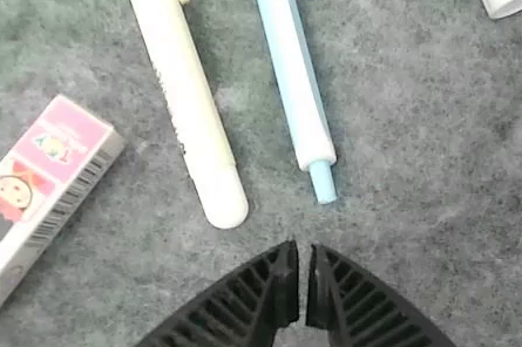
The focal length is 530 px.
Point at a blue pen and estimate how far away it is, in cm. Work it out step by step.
Pixel: (278, 5)
Edge pixels: (270, 50), (305, 41)
Size in the image = √((305 - 270)² + (50 - 41)²) = 36 px
Real size ≈ 1.0 cm
Depth = focal length · real size / size in the image = 530 · 1.0 / 36 = 14.7 cm
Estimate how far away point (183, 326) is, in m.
0.10
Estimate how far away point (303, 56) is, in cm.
14.5
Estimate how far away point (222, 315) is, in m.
0.10
